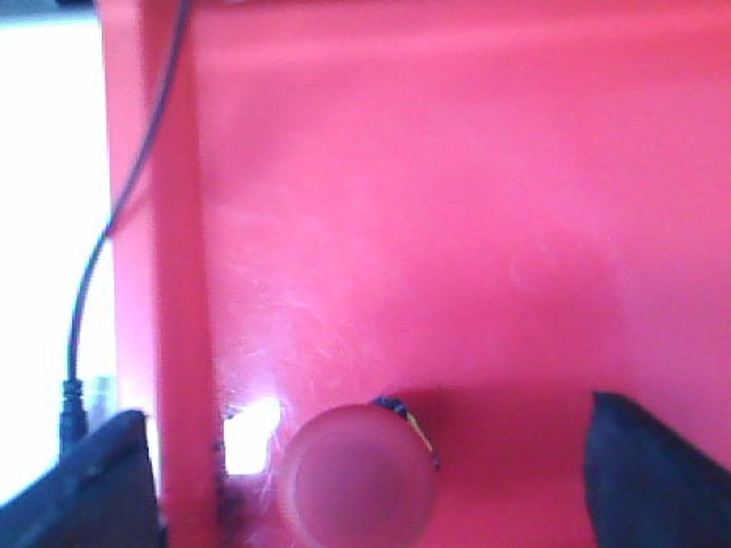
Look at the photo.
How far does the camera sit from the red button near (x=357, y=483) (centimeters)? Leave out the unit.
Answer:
18.4
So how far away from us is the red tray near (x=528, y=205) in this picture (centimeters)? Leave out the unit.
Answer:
27.0
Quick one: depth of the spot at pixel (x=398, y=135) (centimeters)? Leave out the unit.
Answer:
27.4
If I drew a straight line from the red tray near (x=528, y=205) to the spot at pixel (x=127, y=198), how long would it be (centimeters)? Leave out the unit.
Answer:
13.6
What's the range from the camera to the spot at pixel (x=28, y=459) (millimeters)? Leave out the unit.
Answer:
262
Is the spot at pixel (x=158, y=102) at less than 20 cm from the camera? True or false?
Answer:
false
